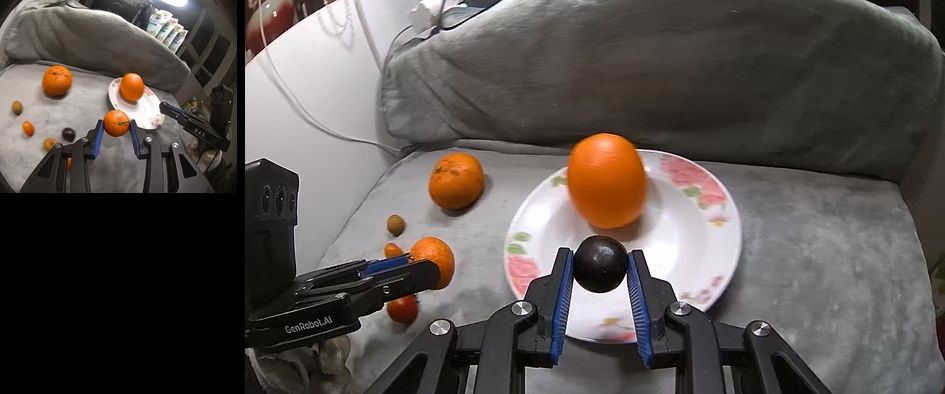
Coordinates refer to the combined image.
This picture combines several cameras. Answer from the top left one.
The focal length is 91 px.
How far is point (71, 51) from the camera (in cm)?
21.5
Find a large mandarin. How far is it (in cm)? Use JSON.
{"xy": [57, 80], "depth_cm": 14.8}
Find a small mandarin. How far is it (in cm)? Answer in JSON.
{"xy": [116, 125], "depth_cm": 10.8}
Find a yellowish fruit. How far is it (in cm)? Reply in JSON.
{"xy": [49, 144], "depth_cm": 9.6}
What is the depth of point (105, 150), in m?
0.147
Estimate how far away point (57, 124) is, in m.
0.139
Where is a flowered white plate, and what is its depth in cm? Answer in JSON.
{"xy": [145, 112], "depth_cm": 25.6}
